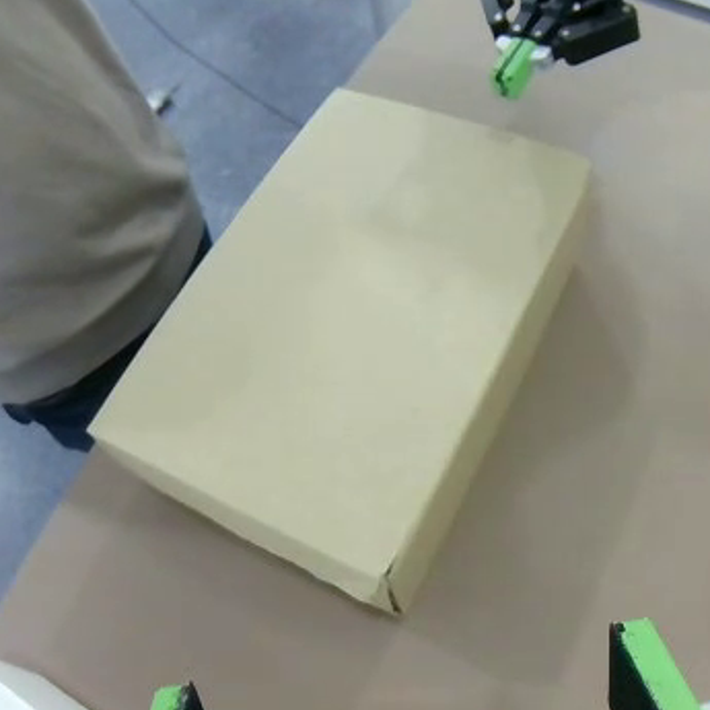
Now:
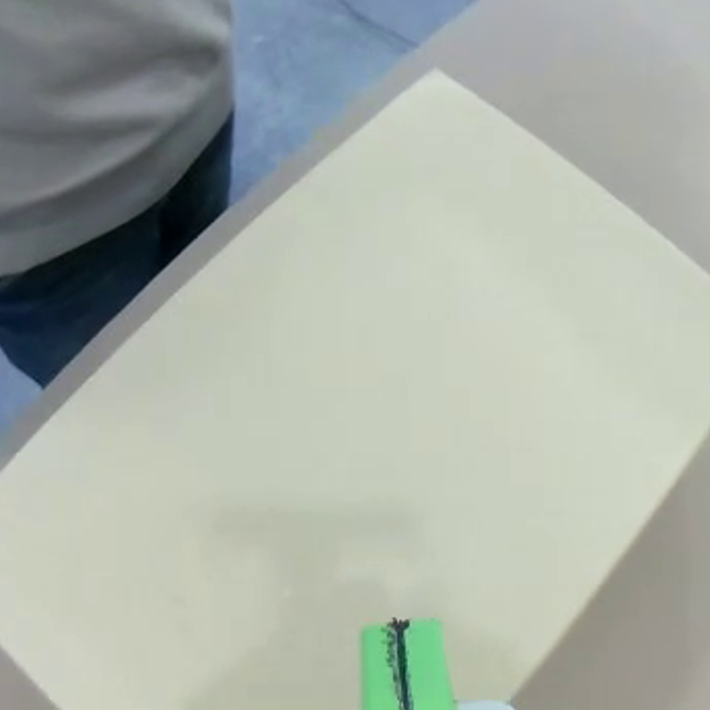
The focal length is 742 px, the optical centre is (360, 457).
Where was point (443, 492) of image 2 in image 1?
[409, 294]
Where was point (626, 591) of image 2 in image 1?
[588, 380]
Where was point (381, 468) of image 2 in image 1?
[367, 292]
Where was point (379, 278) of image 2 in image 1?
[337, 200]
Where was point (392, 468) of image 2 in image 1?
[373, 290]
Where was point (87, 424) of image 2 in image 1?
[181, 324]
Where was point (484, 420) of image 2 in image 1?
[423, 251]
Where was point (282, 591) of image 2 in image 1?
[325, 373]
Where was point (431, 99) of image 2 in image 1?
[341, 102]
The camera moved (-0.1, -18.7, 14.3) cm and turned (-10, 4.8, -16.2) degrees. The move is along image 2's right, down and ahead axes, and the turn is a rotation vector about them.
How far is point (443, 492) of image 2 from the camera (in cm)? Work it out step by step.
Match in image 1: (409, 294)
Lens distortion: small
Corrected for the turn = (409, 294) rotated by (10, -4.8, 16.2) degrees = (413, 167)
Parallax in y = 167 − 492 = -325 px
Pixels from centre = 167 − 457 = -290 px
Depth = (focal length × move down − pixels from centre × move ahead) / parallax = (742 × (-18.7) − (-290) × 14.3) / (-325) = (-13875.4 − (-4147)) / (-325) = -9728.4 / (-325) = 29.9 cm
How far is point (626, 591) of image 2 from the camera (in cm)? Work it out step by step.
Match in image 1: (588, 380)
Lens distortion: too large to triangulate
Depth by eye ≈ 40.8 cm
